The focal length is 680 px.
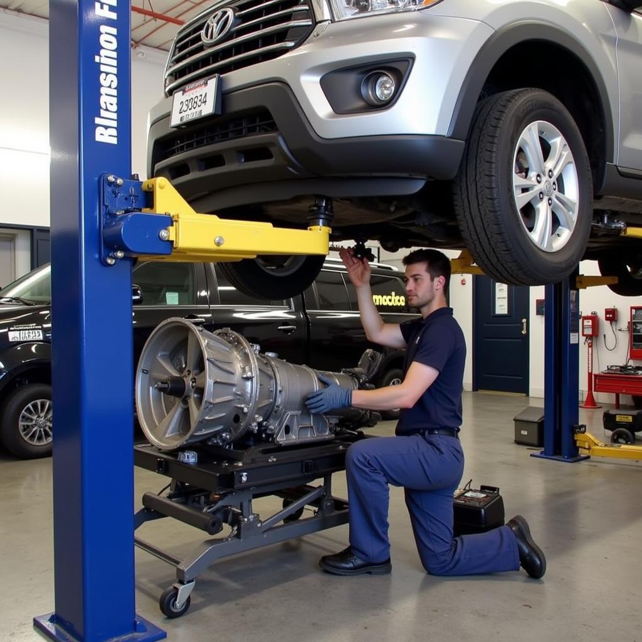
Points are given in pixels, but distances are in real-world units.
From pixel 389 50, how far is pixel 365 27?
13cm

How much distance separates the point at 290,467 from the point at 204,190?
1052mm

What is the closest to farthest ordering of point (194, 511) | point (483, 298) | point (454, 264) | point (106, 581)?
point (106, 581) → point (194, 511) → point (454, 264) → point (483, 298)

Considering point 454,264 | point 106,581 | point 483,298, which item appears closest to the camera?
point 106,581

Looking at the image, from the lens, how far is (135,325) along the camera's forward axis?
4695 millimetres

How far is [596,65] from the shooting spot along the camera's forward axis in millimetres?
2500

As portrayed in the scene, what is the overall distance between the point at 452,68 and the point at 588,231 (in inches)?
34.0

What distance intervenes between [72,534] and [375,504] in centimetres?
108

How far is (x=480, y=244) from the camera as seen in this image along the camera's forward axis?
7.16ft

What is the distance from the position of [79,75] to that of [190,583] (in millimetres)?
1625

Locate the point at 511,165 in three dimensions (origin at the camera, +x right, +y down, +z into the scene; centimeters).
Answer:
(60, -49, 217)

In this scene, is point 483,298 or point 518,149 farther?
point 483,298

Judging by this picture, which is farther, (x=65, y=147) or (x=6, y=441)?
(x=6, y=441)

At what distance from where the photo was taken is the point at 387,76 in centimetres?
202

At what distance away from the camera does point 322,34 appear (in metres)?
2.08

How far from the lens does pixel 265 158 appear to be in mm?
2207

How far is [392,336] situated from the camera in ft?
10.0

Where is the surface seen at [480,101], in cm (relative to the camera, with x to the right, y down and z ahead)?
(53, -73, 228)

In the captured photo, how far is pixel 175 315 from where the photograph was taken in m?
4.96

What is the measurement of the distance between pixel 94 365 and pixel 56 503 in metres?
0.48

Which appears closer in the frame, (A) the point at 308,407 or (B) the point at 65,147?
(B) the point at 65,147

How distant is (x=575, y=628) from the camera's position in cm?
221

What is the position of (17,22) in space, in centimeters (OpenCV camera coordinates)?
(-401, -395, 905)
